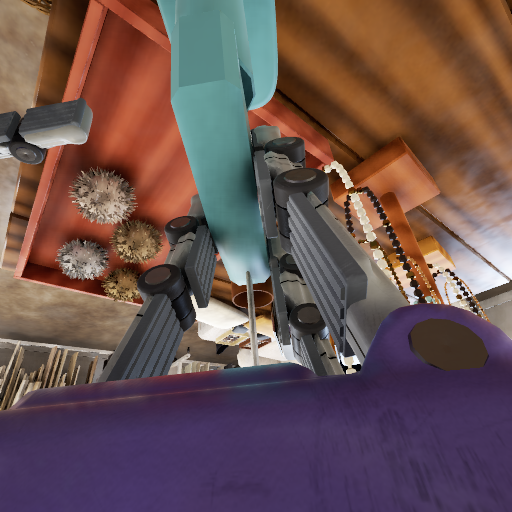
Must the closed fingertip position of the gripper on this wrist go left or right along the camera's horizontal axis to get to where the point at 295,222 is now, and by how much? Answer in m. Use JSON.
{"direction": "right", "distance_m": 0.017}

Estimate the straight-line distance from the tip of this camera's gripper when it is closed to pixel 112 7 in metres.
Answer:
0.22

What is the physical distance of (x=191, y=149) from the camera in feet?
0.34

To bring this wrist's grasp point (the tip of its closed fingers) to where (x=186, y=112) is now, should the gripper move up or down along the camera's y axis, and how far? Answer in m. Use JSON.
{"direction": "up", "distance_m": 0.029}

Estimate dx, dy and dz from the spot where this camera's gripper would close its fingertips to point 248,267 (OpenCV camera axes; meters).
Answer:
(0.004, 0.022, 0.004)

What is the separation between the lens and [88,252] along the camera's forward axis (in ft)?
1.59

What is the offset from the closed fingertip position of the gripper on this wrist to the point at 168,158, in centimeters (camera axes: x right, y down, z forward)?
(-10.3, -10.8, 23.9)

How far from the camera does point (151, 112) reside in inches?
13.15

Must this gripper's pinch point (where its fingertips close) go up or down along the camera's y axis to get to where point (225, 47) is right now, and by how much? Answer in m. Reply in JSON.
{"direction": "up", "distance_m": 0.050}

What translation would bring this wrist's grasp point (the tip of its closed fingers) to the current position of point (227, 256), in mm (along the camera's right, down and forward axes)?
(-5, 16, -7)

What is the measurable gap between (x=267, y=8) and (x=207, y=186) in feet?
0.48

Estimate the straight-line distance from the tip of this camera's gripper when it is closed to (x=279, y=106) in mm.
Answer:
243

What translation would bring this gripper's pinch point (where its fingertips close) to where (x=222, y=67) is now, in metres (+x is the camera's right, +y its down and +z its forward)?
(-0.002, -0.041, -0.055)

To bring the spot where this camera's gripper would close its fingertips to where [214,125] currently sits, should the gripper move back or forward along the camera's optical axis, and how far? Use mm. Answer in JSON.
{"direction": "back", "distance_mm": 49}

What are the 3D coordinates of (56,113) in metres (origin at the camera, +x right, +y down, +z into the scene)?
(-0.100, -0.071, 0.152)

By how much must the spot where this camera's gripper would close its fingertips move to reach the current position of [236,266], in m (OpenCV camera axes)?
(-0.002, 0.021, 0.002)

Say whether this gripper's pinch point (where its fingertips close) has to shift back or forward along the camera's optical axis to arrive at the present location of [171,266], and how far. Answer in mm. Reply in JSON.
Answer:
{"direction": "back", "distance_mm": 42}

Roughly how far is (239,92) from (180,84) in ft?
0.06

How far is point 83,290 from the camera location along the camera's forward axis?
58.7cm

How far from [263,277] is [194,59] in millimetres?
101
